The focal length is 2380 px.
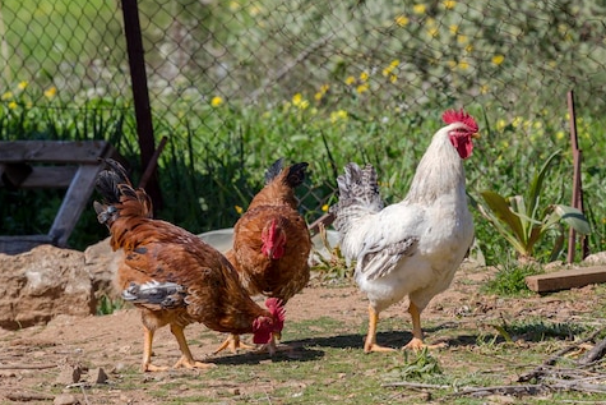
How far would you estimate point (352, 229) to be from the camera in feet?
35.9

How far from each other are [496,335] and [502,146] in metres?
5.16

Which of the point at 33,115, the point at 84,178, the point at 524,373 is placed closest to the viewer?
the point at 524,373

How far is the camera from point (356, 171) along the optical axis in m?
11.4

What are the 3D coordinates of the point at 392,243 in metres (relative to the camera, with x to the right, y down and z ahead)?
(0.37, 0.17, 9.95)

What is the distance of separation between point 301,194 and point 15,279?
9.73 feet

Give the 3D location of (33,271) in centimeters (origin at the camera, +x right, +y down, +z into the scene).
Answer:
(-148, 38, 1312)

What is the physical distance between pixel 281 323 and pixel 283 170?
1.79 meters

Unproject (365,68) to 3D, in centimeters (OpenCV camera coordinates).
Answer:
(46, -98, 1745)

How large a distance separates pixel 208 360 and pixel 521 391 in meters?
2.46

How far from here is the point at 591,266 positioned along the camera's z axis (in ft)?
41.2

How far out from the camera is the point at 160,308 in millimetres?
9927

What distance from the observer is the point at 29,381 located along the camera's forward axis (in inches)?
391

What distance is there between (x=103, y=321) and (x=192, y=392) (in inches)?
130

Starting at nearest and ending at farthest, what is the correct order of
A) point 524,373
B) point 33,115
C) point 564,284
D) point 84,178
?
1. point 524,373
2. point 564,284
3. point 84,178
4. point 33,115

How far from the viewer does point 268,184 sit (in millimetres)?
11789

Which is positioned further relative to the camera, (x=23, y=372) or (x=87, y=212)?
(x=87, y=212)

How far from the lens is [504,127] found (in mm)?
14970

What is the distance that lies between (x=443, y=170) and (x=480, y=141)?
5524mm

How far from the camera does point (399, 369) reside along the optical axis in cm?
932

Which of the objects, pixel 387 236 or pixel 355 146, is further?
pixel 355 146

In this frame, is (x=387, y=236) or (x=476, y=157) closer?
(x=387, y=236)

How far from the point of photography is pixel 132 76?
1427 cm
